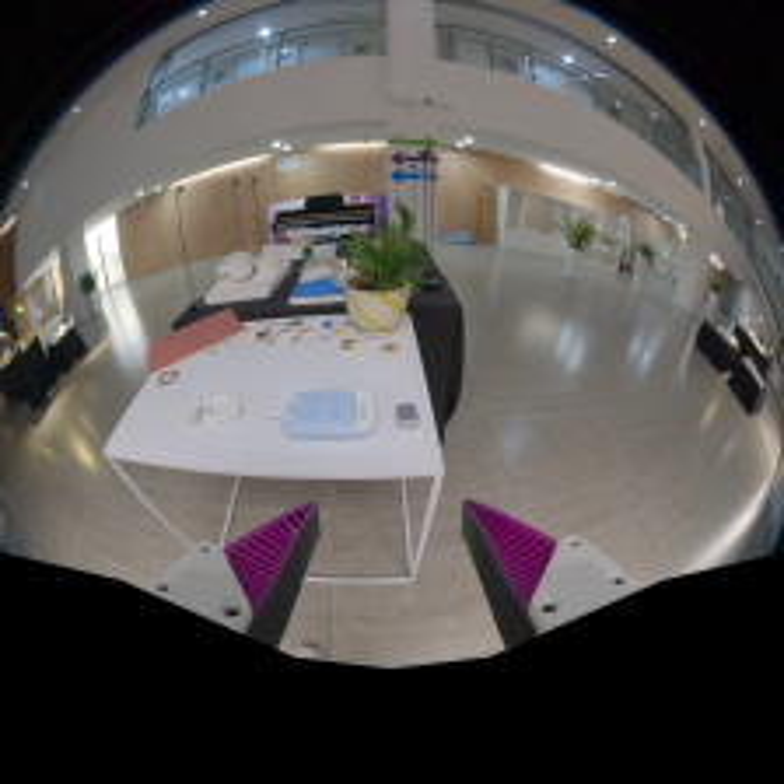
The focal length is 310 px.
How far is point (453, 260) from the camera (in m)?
4.405
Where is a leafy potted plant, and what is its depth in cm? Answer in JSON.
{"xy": [386, 264], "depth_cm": 71.9}
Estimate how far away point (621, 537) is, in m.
1.058
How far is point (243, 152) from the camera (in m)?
3.253
